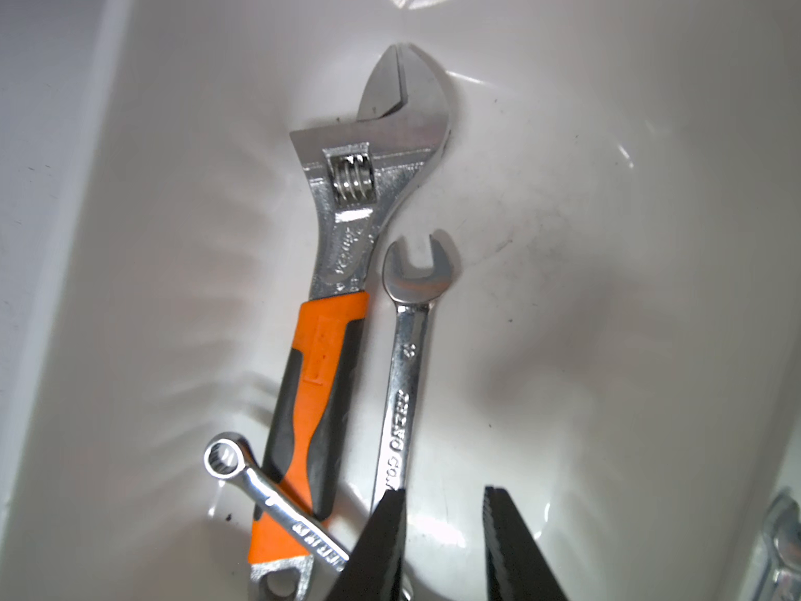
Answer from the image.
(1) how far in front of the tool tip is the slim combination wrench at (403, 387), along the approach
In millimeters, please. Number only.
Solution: 44
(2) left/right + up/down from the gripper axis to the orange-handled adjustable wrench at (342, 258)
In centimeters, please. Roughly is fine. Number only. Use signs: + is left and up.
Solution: (+4, +5)
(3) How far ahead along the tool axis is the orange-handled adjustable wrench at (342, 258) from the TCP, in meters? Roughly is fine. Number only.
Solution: 0.06
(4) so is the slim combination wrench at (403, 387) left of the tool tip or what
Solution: yes
